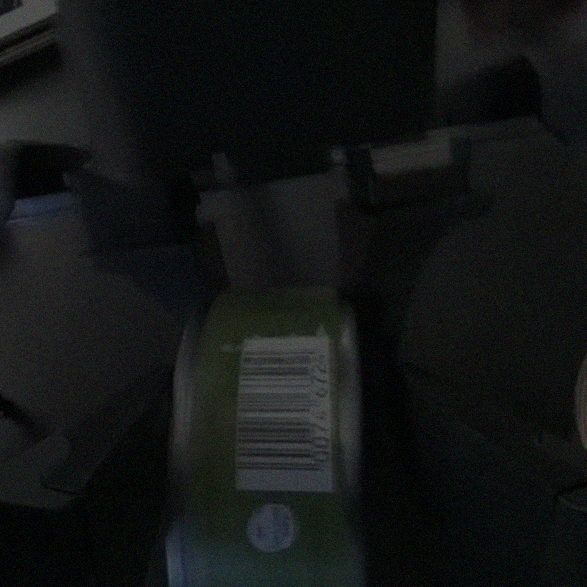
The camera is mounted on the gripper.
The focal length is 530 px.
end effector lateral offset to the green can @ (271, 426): left 0.5 cm
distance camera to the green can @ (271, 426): 9.3 cm
